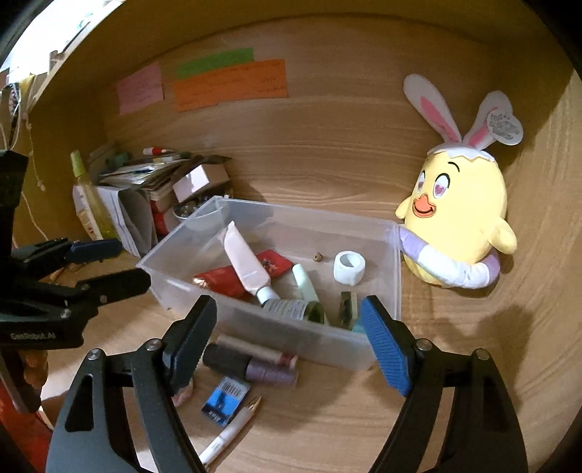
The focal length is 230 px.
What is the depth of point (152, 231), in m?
0.351
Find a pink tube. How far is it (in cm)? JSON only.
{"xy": [245, 265], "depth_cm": 27.6}
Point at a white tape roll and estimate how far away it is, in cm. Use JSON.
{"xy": [349, 268], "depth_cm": 25.8}
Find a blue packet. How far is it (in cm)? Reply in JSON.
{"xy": [226, 400], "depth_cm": 16.0}
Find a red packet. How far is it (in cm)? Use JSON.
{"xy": [226, 282], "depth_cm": 25.4}
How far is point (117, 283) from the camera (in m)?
0.108
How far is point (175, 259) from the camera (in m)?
0.256
